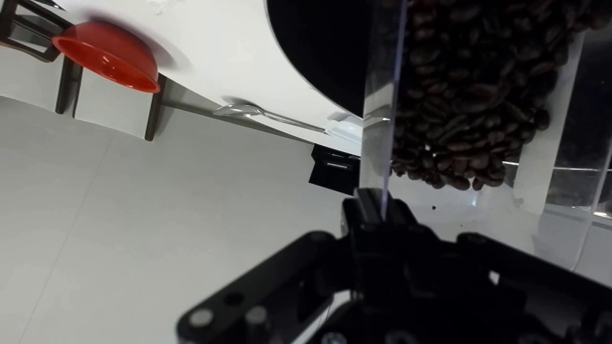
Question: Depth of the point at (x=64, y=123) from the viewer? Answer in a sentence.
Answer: That's 1.83 m.

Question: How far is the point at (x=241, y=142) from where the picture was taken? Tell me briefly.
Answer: About 1.65 m from the camera.

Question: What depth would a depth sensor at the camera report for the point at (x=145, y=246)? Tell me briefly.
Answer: Roughly 1.66 m.

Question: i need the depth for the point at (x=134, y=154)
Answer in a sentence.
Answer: The camera is 1.74 m from the point at (x=134, y=154).

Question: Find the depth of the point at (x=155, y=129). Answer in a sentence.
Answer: It's 1.73 m away.

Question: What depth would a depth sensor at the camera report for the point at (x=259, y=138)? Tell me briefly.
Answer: About 1.63 m.

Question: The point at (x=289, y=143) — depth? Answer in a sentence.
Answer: I'd estimate 1.60 m.

